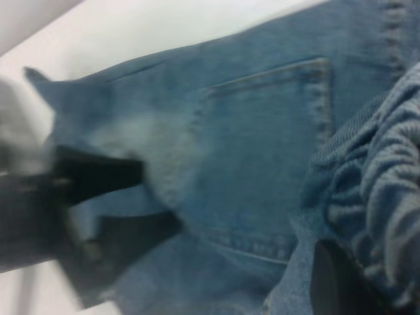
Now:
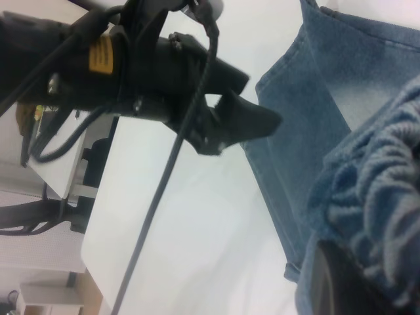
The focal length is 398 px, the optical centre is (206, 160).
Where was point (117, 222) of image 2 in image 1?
out of view
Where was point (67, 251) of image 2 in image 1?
out of view
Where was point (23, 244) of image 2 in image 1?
out of view
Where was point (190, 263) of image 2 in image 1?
out of view
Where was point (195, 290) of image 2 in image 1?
out of view
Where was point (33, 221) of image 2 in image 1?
out of view
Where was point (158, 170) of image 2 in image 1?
out of view
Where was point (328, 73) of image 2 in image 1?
[87, 120]
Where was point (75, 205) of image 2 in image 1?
out of view
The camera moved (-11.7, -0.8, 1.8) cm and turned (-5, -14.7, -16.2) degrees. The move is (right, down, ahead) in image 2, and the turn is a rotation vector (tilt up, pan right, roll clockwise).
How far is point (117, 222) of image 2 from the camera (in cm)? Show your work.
Match in image 1: out of view, so can't triangulate
Depth ≈ 78.7 cm
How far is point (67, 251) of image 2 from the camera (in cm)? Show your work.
Match in image 1: out of view, so can't triangulate
Depth ≈ 348.4 cm
